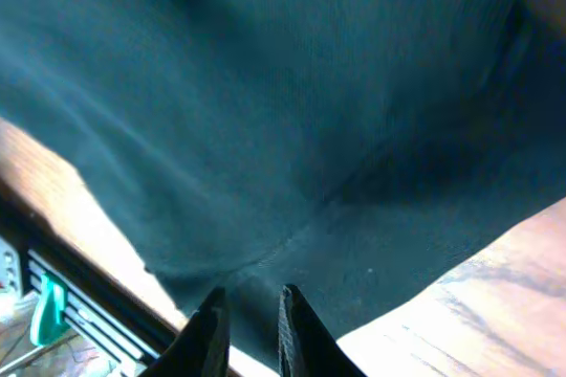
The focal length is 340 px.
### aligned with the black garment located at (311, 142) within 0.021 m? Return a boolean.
False

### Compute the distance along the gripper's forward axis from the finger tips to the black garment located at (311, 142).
6.5 cm

